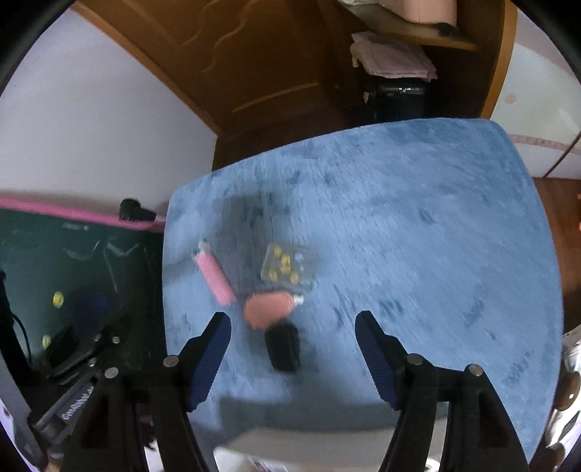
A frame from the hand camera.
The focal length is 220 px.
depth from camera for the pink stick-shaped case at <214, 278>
About 29.3 cm
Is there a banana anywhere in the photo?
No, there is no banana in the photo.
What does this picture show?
A black gripper is held over a blue surface with a few small pink, black and patterned objects on it, with wooden furniture in the background.
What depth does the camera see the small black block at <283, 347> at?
About 24.2 cm
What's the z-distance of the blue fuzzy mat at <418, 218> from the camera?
About 23.9 cm
